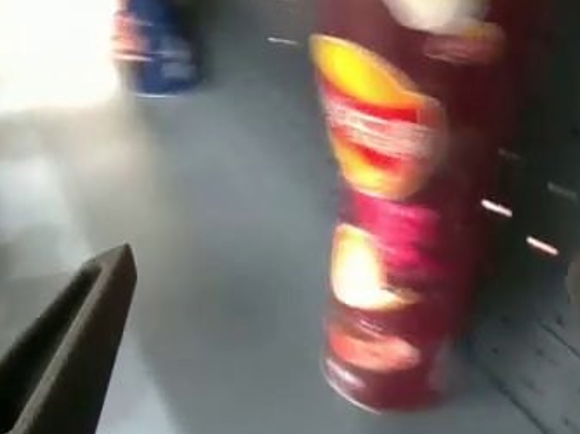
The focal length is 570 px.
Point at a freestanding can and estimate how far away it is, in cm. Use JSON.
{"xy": [153, 51], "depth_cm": 45.6}
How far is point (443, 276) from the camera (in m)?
0.215
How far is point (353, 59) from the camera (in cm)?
16.6
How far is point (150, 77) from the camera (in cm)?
47.8
